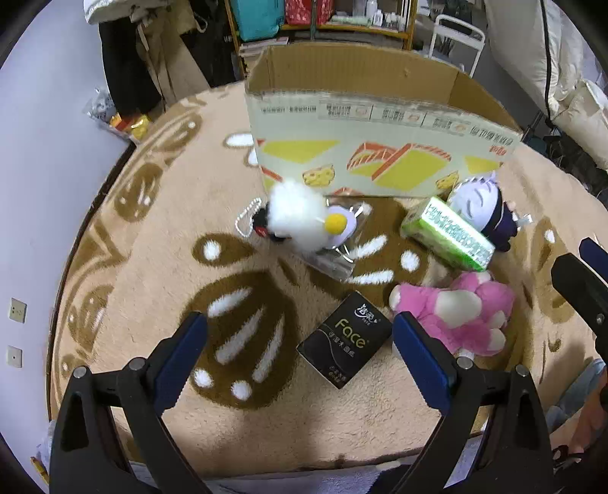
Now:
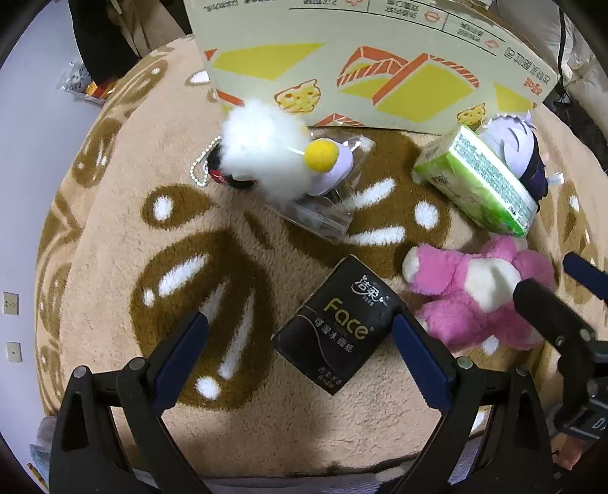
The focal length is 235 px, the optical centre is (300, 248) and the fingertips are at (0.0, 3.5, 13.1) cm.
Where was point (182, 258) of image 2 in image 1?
[229, 289]
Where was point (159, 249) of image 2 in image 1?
[208, 281]
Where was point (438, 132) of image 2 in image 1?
[422, 196]
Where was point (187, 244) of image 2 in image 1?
[234, 279]
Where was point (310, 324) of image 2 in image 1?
[325, 336]
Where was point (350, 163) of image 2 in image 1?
[354, 225]
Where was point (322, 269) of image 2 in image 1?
[333, 300]
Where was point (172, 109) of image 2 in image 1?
[212, 167]
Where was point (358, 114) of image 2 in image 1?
[361, 187]
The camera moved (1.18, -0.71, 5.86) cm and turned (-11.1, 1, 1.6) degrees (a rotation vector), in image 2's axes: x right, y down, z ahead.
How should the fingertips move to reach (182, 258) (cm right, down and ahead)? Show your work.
Same point in image 1: (229, 289)
Lens distortion: too large to triangulate
Depth ≈ 13.9 cm
Right of the camera ≈ -7.7 cm
Down from the camera ≈ 0.7 cm
From the fingertips = (right, down, depth) − fingertips = (-7.7, 0.7, 13.9) − (0.0, 3.5, 13.1) = (-7.7, -2.8, 0.8) cm
Between the fingers? no
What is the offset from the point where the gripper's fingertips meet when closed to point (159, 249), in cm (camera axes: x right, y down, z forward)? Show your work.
Same point in image 1: (208, 281)
Lens distortion: too large to triangulate
Depth ≈ 14.1 cm
Right of the camera ≈ -9.8 cm
Down from the camera ≈ 0.1 cm
From the fingertips = (right, down, depth) − fingertips = (-9.8, 0.1, 14.1) − (0.0, 3.5, 13.1) = (-9.8, -3.4, 1.0) cm
Between the fingers? no
